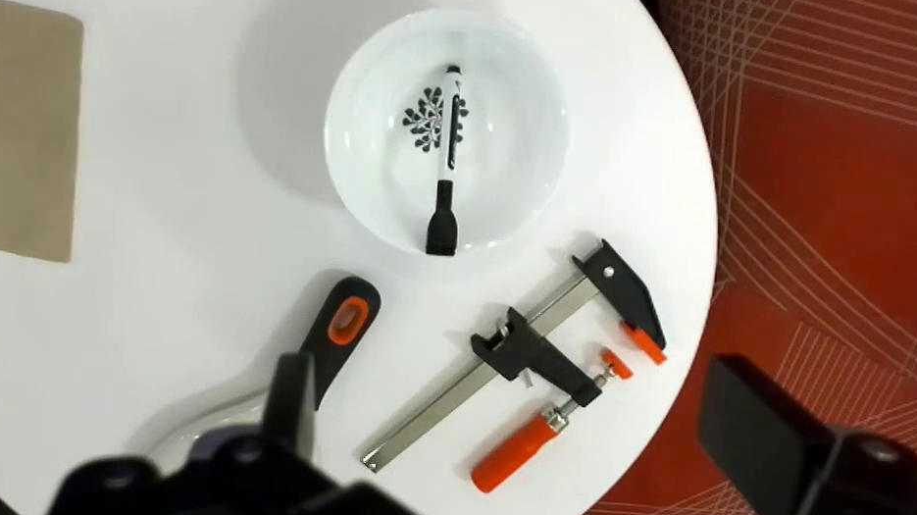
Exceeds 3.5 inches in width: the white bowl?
Yep.
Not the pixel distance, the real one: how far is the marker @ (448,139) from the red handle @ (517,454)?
The distance of the marker from the red handle is about 10.3 inches.
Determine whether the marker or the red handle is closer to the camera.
Of the marker and the red handle, nearest the camera position is the marker.
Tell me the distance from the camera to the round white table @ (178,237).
The range from the camera to the round white table is 19.7 inches.
